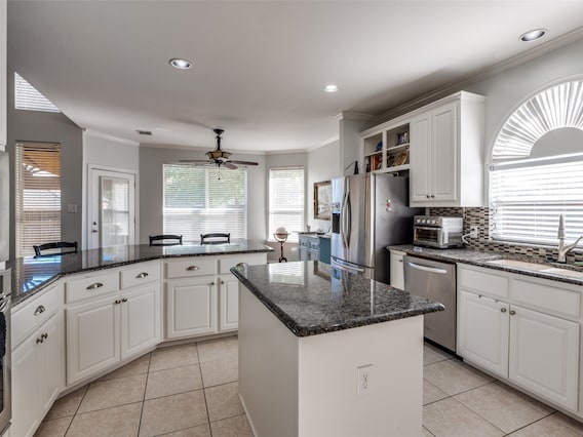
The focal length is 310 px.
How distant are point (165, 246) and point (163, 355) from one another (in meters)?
1.13

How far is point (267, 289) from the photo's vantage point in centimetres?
158

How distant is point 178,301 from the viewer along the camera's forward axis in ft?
10.0

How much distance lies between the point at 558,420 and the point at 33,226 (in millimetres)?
6585

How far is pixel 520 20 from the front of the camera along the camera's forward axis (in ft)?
6.80

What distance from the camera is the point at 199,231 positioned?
261 inches

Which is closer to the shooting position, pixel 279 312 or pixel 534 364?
pixel 279 312

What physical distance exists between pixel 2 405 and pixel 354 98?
3.71 metres

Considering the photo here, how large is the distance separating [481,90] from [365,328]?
2898mm

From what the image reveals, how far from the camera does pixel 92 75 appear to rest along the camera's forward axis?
307 centimetres

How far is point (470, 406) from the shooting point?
83.1 inches

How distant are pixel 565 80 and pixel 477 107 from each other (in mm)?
677

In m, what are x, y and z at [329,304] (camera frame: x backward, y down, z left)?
(-1.36, 0.37, -0.17)

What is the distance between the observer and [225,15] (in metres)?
2.12

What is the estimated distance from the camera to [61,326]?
218 cm

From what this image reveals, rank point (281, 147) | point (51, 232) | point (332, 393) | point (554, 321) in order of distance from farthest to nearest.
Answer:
point (281, 147)
point (51, 232)
point (554, 321)
point (332, 393)

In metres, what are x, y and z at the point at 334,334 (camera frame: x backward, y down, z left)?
(-1.22, 0.46, -0.17)

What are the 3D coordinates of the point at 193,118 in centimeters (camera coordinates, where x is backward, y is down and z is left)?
(-446, -140, 137)

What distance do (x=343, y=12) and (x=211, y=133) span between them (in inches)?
148

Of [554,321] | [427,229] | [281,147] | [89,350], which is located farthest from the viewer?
[281,147]

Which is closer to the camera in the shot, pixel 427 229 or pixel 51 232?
pixel 427 229

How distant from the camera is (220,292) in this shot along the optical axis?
10.4ft
